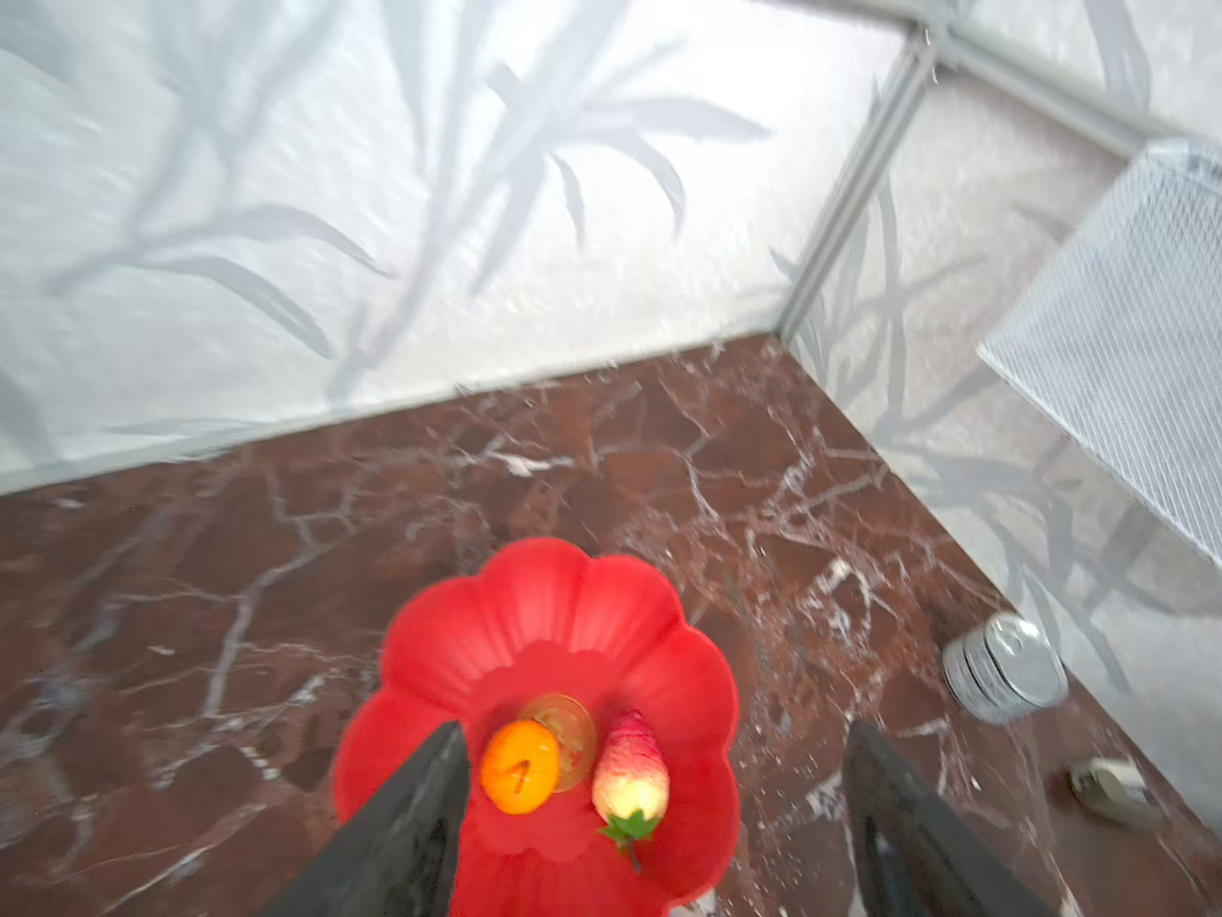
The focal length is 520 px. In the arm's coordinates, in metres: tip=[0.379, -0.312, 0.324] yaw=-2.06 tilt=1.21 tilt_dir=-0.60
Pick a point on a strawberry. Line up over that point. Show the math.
Strawberry: pixel (628, 785)
Where the gripper would land: (516, 891)
Offset right in the image ≈ 0.060 m
Offset up in the image ≈ 0.048 m
Image right, in the arm's axes = (cos(yaw), sin(yaw)) = (cos(-2.06), sin(-2.06)) = (-0.470, -0.883)
Image up, in the arm's axes = (-sin(yaw), cos(yaw)) = (0.883, -0.470)
Move = offset right · image right + offset up · image up = 0.060 · (-0.470, -0.883) + 0.048 · (0.883, -0.470) = (0.014, -0.076) m
Target = tip + move = (0.379, -0.312) + (0.014, -0.076) = (0.393, -0.388) m
Distance to move = √(0.014² + (-0.076)²) = 0.077 m
Lined up to begin with (within 0.02 m)? 0.077 ≥ 0.02, so no
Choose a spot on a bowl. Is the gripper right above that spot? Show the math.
Bowl: pixel (573, 625)
Where the gripper would land: (516, 891)
Offset right in the image ≈ 0.020 m
Offset up in the image ≈ 0.159 m
Image right, in the arm's axes = (cos(yaw), sin(yaw)) = (cos(-2.06), sin(-2.06)) = (-0.470, -0.883)
Image up, in the arm's axes = (-sin(yaw), cos(yaw)) = (0.883, -0.470)
Move = offset right · image right + offset up · image up = 0.020 · (-0.470, -0.883) + 0.159 · (0.883, -0.470) = (0.131, -0.092) m
Target = tip + move = (0.379, -0.312) + (0.131, -0.092) = (0.510, -0.404) m
Distance to move = √(0.131² + (-0.092)²) = 0.160 m
Lined up (within 0.02 m)? 0.160 ≥ 0.02, so no
